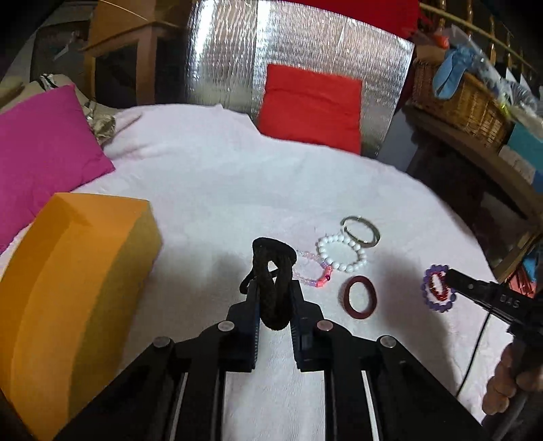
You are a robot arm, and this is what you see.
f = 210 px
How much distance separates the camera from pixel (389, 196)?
41.6 centimetres, roughly.
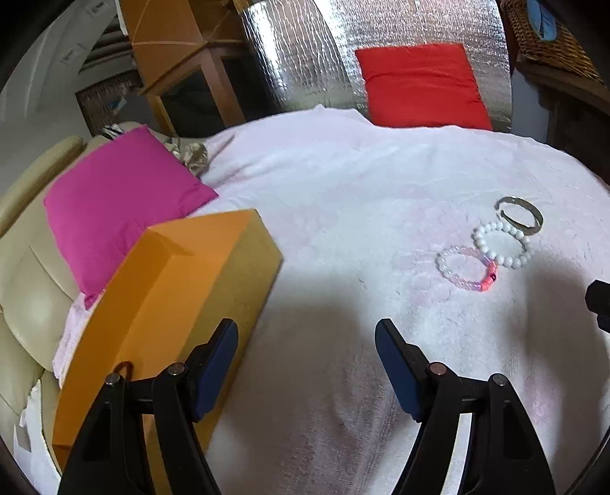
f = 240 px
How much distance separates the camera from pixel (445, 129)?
39.5 centimetres, roughly.
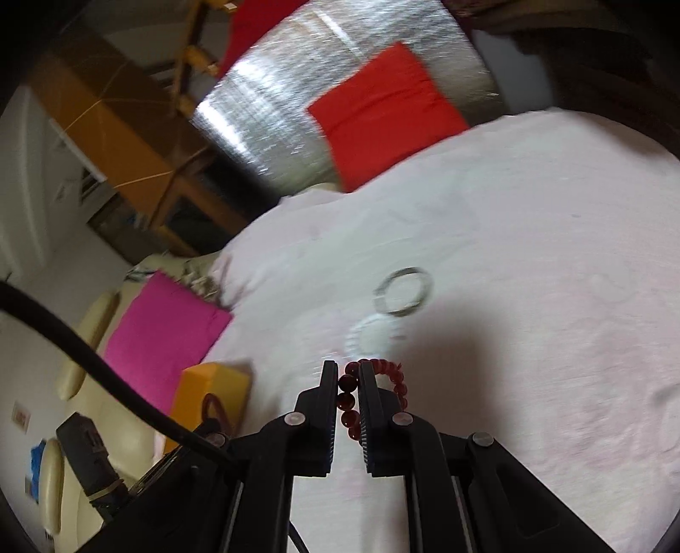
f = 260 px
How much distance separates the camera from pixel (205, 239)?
103.6 centimetres, roughly.
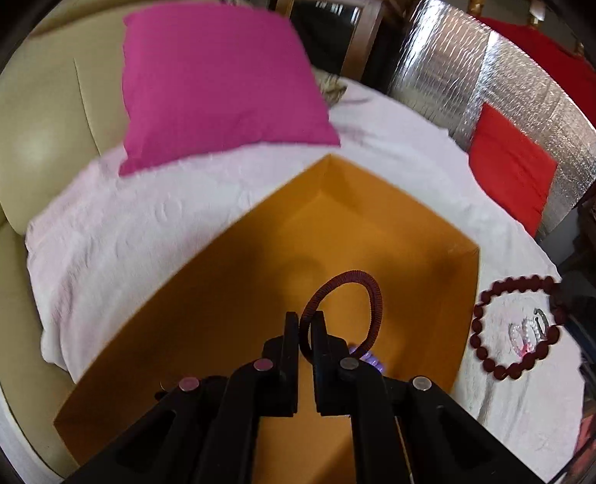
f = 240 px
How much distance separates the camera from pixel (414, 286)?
22.6 centimetres, roughly.
